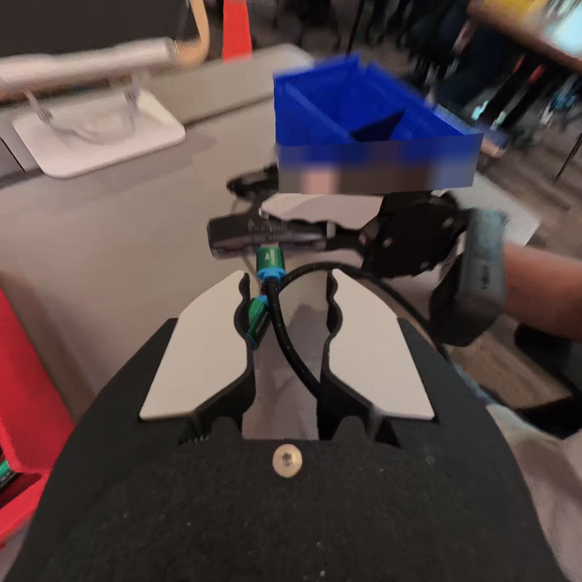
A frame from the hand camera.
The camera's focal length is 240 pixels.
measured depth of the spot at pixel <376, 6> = 2.51 meters
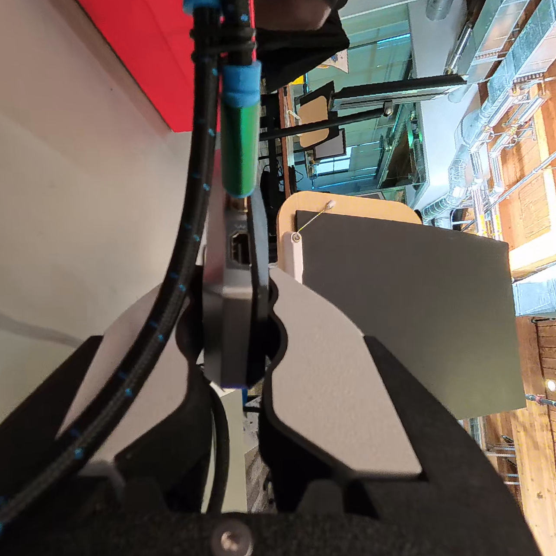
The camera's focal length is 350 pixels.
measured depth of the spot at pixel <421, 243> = 0.56 meters
